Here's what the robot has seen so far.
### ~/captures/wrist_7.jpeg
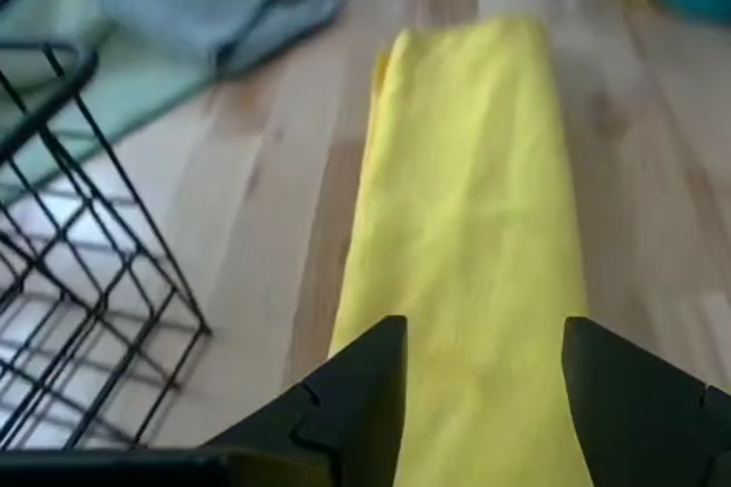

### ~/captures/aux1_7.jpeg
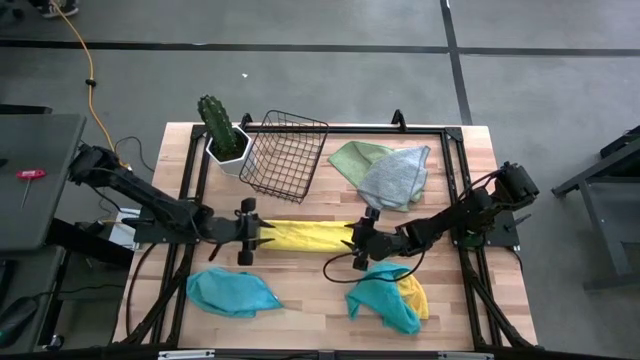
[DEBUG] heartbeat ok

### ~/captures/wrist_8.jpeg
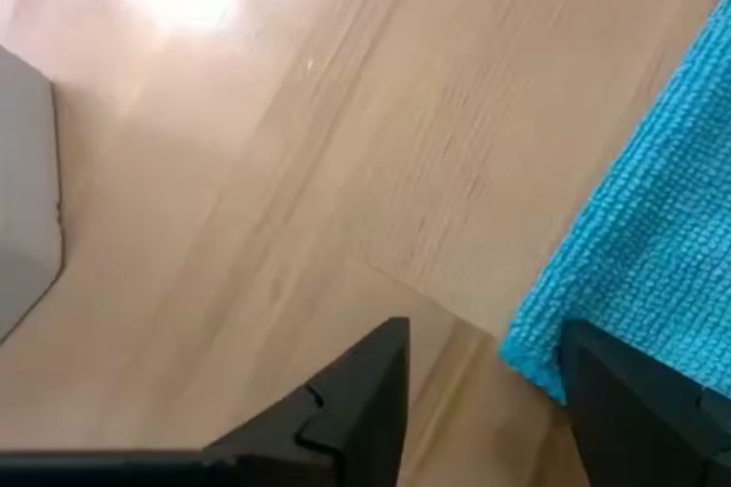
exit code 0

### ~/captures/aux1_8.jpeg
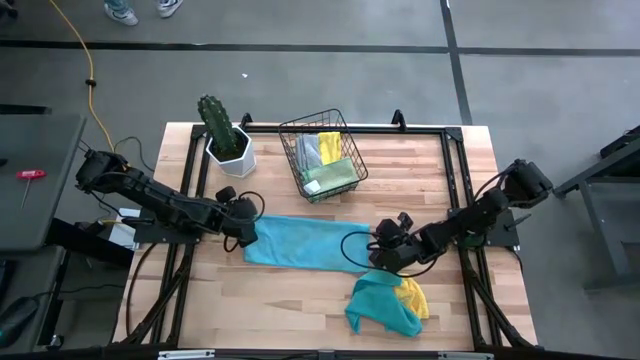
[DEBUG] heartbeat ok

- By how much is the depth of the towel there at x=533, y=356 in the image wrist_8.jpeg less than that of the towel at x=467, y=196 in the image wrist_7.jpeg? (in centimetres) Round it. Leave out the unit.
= 11
